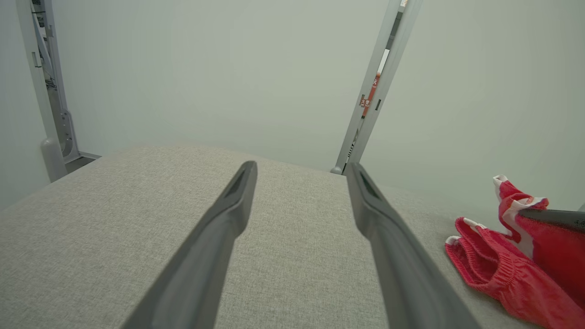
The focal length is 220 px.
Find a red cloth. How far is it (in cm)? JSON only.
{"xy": [498, 271], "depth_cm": 23.2}
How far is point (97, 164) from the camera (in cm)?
35.4
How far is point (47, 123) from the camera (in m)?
0.56
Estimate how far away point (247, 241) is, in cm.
25.9
